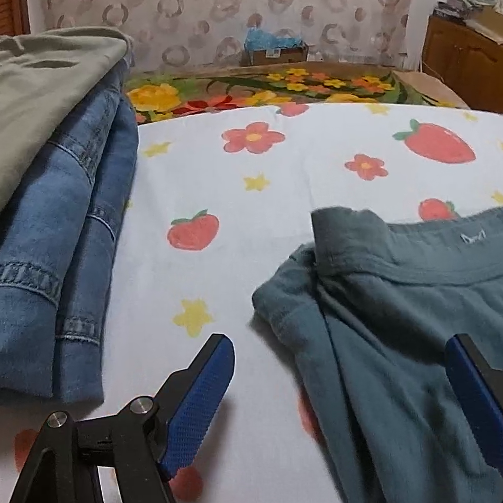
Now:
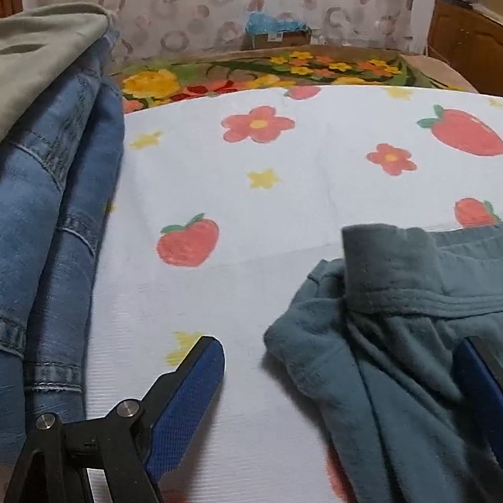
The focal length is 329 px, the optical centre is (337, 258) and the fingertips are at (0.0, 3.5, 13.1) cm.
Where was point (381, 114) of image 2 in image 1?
[361, 128]
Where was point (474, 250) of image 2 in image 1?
[430, 238]
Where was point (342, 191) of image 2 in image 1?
[322, 192]
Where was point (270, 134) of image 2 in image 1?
[263, 146]
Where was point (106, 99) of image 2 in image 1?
[123, 112]
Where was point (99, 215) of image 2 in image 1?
[119, 208]
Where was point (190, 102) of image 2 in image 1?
[194, 117]
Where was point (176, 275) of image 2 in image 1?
[183, 256]
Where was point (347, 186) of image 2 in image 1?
[326, 188]
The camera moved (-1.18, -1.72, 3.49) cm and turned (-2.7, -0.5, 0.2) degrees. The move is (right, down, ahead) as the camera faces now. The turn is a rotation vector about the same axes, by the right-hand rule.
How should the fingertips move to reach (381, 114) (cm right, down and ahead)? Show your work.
Match in image 1: (361, 128)
Lens distortion: too large to triangulate
Depth ≈ 25.2 cm
Right of the camera ≈ 3.6 cm
Down from the camera ≈ -11.9 cm
From the fingertips = (right, down, depth) - fingertips = (3.6, -11.9, 25.2) - (0.0, 3.5, 13.1) = (3.6, -15.4, 12.1) cm
If I closed now, would that point be between the fingertips? no
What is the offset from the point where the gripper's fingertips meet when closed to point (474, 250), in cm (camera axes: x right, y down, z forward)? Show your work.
Match in image 1: (430, 238)
Lens distortion: too large to triangulate
Depth ≈ 15.1 cm
Right of the camera ≈ 6.7 cm
Down from the camera ≈ -0.4 cm
From the fingertips = (right, down, depth) - fingertips = (6.7, -0.4, 15.1) - (0.0, 3.5, 13.1) = (6.7, -3.9, 2.0) cm
If I closed now, would that point be between the fingertips? no
